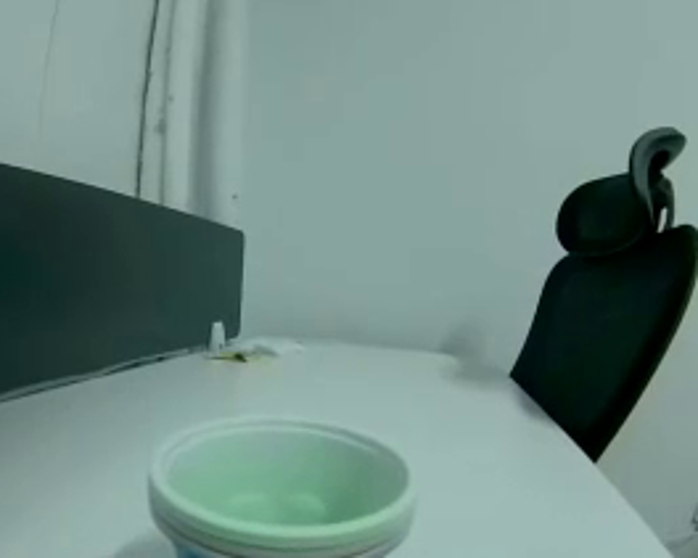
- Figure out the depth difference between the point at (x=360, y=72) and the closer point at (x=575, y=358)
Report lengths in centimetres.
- 49.1 cm
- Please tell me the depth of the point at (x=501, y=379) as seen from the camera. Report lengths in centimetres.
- 71.0 cm
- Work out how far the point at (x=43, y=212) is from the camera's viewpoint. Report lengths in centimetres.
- 37.7 cm
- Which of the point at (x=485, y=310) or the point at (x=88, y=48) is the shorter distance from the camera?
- the point at (x=88, y=48)
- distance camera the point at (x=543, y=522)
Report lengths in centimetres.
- 22.6 cm
